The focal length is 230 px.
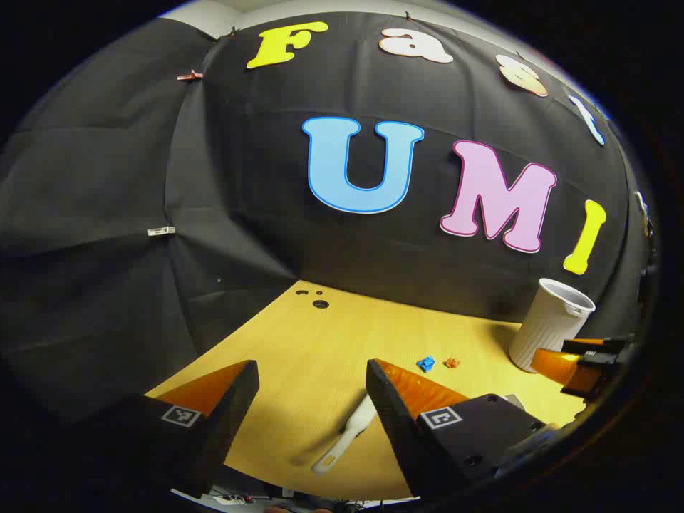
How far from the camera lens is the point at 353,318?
0.641m

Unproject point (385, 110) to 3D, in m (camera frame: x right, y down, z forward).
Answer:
(0.131, -0.434, 0.482)

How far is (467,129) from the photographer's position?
0.452 m

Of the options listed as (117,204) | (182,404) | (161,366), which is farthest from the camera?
(161,366)

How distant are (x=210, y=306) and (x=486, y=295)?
0.977 meters

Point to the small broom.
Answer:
(345, 434)

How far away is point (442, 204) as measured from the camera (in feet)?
1.877

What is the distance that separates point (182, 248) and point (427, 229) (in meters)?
0.757

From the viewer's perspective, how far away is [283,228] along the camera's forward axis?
0.701 metres

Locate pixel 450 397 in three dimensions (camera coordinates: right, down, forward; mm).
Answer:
(62, 84, 89)

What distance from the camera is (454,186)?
1.772 ft

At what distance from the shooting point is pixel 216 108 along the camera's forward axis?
521 mm

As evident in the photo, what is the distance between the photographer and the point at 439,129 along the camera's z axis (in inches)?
18.71

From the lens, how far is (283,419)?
285 mm

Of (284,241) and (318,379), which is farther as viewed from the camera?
(284,241)

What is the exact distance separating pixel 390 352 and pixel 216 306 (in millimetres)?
631

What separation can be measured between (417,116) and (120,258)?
3.060 feet

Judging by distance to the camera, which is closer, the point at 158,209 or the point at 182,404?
the point at 182,404
